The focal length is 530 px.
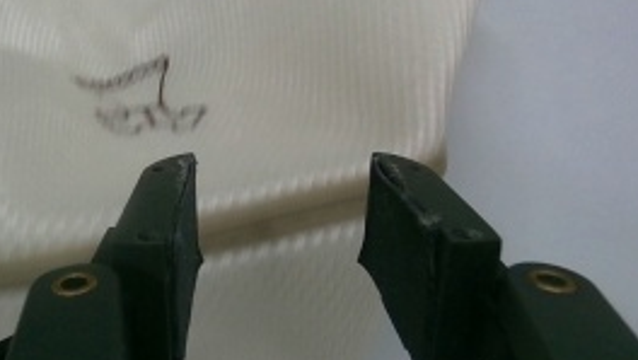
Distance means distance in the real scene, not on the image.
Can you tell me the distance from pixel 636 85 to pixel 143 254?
27.7cm

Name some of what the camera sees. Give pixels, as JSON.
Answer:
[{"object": "little dark drawing", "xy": [136, 102]}]

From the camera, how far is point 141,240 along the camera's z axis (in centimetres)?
7.4

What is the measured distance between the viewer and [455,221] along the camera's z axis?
0.275 ft

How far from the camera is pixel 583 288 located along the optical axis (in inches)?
2.92

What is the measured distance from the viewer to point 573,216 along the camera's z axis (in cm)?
23.3

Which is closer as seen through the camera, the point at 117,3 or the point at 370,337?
the point at 370,337

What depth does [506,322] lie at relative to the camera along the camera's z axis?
0.241 feet

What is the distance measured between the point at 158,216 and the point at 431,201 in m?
0.045

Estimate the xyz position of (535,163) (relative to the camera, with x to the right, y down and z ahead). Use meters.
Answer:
(0.095, -0.008, 0.248)

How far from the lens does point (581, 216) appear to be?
23.3 cm

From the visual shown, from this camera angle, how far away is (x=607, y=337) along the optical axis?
65 mm

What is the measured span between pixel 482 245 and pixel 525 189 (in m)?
0.174

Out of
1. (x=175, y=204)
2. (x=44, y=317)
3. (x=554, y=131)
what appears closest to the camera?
(x=44, y=317)

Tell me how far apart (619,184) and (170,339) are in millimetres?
225

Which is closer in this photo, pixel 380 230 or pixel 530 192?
pixel 380 230

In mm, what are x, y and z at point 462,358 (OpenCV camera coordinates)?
(21, 27, 83)

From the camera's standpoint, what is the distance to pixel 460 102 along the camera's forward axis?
10.56 inches
